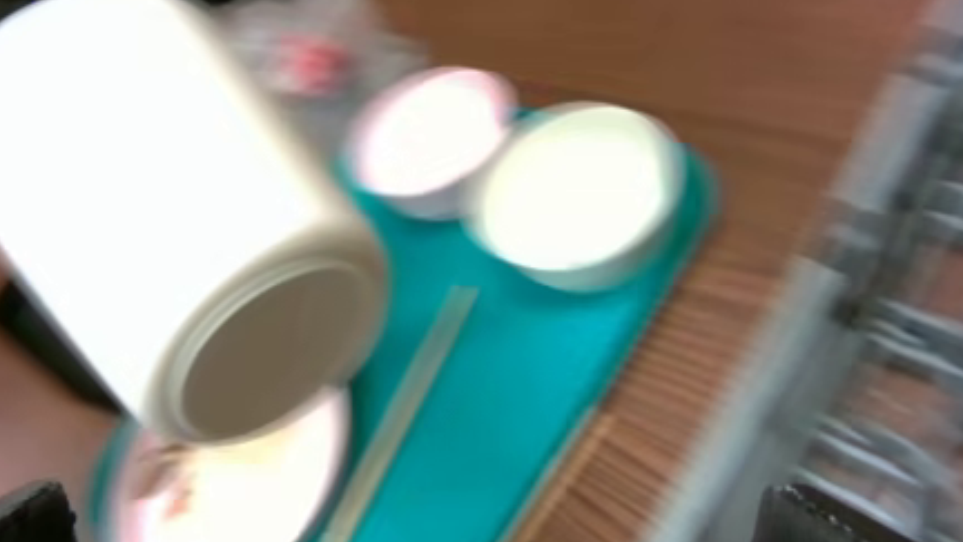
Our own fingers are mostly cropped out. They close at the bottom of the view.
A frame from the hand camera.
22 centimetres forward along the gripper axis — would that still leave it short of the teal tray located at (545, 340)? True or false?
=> true
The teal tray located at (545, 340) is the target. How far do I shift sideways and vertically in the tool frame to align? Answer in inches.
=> right 2.9 inches, down 5.9 inches
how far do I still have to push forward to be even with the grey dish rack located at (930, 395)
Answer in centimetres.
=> about 18.8 centimetres
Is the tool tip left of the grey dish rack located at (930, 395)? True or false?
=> true
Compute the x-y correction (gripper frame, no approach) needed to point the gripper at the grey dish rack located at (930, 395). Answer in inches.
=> right 8.7 inches, down 4.5 inches
